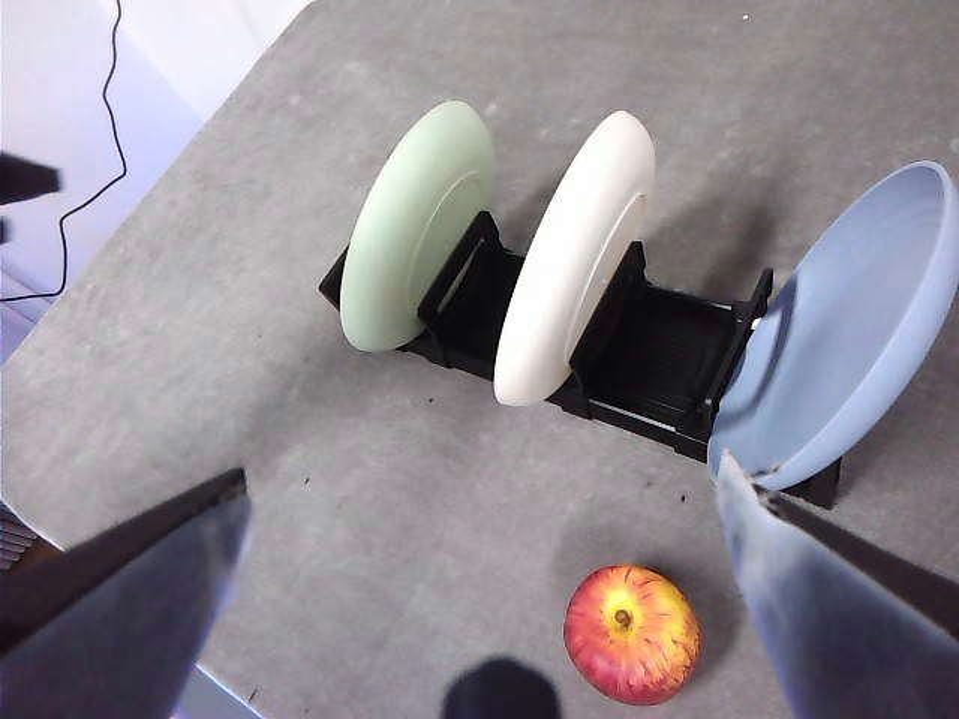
Teleop check: in the wrist view, should I jog up or down to line up with the apple, and how far in cm? Answer in JSON. Count down as positive.
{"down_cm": 19.4}
How far is it, along the gripper's heading, from the fingertips to the apple in cm? Answer in JSON.
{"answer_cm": 16.9}
For this image, determine the depth of the plate at column 435, row 183. I need it in cm. Answer in JSON.
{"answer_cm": 44.7}
Teleop question: on the wrist feed, do I drive up or down to aim at the plate at column 435, row 183? Answer in JSON.
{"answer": "up"}
